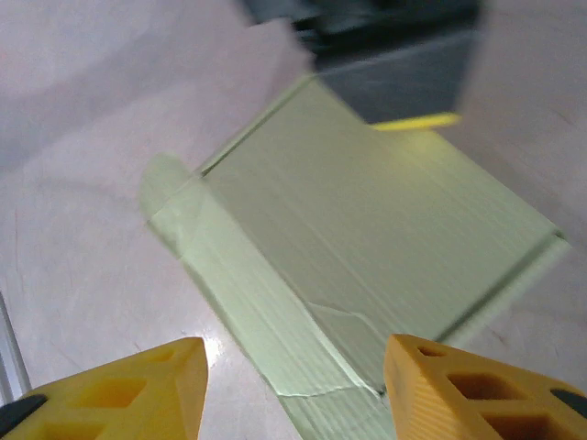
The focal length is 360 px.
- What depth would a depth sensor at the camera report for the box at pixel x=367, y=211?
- about 6.8in
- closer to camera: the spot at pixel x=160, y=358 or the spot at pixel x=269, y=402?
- the spot at pixel x=160, y=358
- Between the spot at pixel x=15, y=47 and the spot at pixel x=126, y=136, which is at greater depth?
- the spot at pixel x=15, y=47
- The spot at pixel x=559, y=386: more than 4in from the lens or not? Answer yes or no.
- no
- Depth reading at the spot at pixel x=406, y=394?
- about 3.0in
